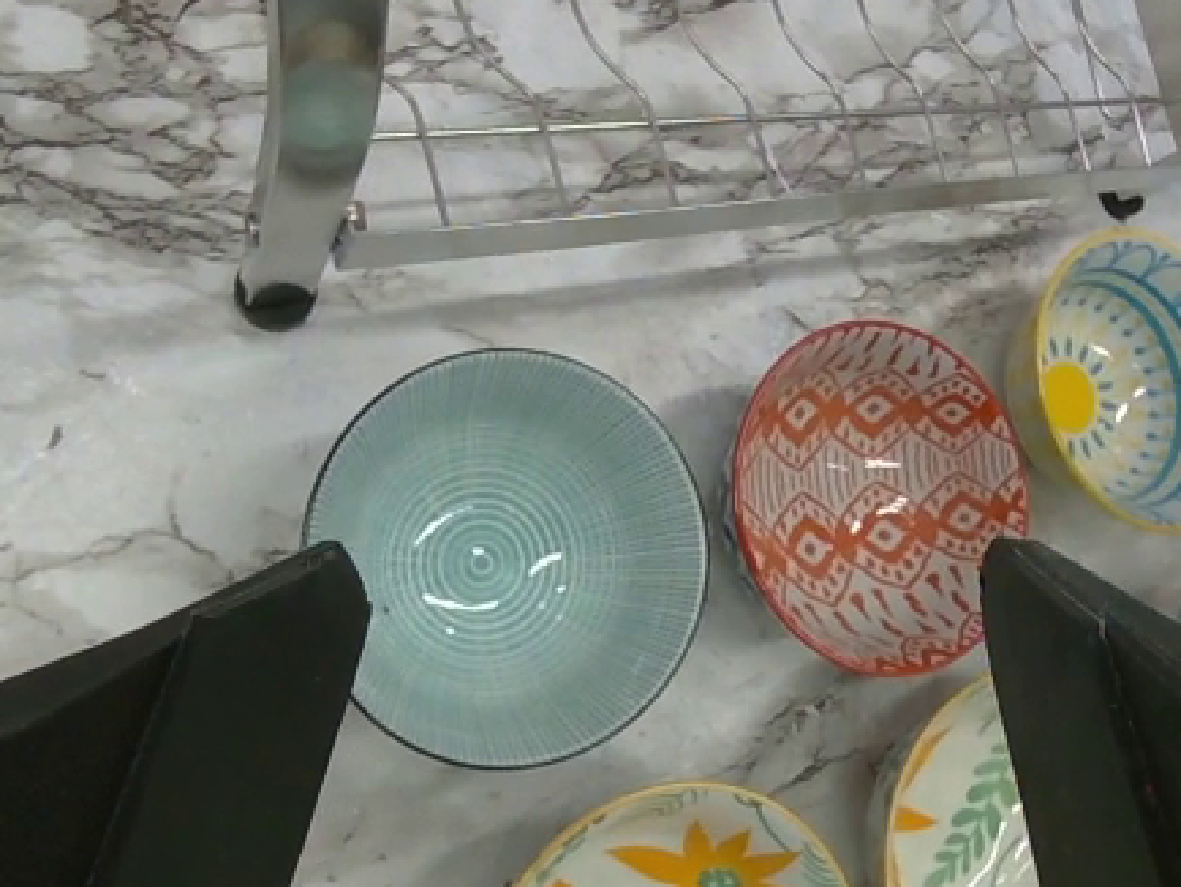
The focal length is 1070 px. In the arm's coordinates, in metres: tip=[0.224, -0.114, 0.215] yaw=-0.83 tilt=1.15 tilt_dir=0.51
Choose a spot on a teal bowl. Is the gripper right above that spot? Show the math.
Teal bowl: pixel (510, 499)
Going straight down, the gripper lands at: (407, 619)
Gap right in the image ≈ 0.029 m
Gap up in the image ≈ 0.038 m
Image right, in the arm's axes = (cos(yaw), sin(yaw)) = (cos(-0.83), sin(-0.83)) = (0.675, -0.738)
Image up, in the arm's axes = (-sin(yaw), cos(yaw)) = (0.738, 0.675)
Move = gap right · image right + gap up · image up = 0.029 · (0.675, -0.738) + 0.038 · (0.738, 0.675) = (0.048, 0.004) m
New position = tip + move = (0.224, -0.114) + (0.048, 0.004) = (0.272, -0.110) m
Length of the move = √(0.048² + 0.004²) = 0.048 m
Lined up (within 0.02 m)? 0.048 ≥ 0.02, so no
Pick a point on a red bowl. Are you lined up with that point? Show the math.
Red bowl: pixel (880, 477)
Going straight down, the gripper lands at: (407, 619)
Gap right in the image ≈ 0.172 m
Gap up in the image ≈ 0.056 m
Image right, in the arm's axes = (cos(yaw), sin(yaw)) = (cos(-0.83), sin(-0.83)) = (0.675, -0.738)
Image up, in the arm's axes = (-sin(yaw), cos(yaw)) = (0.738, 0.675)
Move = gap right · image right + gap up · image up = 0.172 · (0.675, -0.738) + 0.056 · (0.738, 0.675) = (0.157, -0.089) m
New position = tip + move = (0.224, -0.114) + (0.157, -0.089) = (0.381, -0.203) m
Length of the move = √(0.157² + (-0.089)²) = 0.180 m
Lined up (within 0.02 m)? 0.180 ≥ 0.02, so no
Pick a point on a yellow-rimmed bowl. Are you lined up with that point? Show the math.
Yellow-rimmed bowl: pixel (1127, 382)
Going straight down, the gripper lands at: (407, 619)
Gap right in the image ≈ 0.307 m
Gap up in the image ≈ 0.108 m
Image right, in the arm's axes = (cos(yaw), sin(yaw)) = (cos(-0.83), sin(-0.83)) = (0.675, -0.738)
Image up, in the arm's axes = (-sin(yaw), cos(yaw)) = (0.738, 0.675)
Move = gap right · image right + gap up · image up = 0.307 · (0.675, -0.738) + 0.108 · (0.738, 0.675) = (0.287, -0.154) m
New position = tip + move = (0.224, -0.114) + (0.287, -0.154) = (0.511, -0.268) m
Length of the move = √(0.287² + (-0.154)²) = 0.326 m
Lined up (within 0.02 m)? 0.326 ≥ 0.02, so no
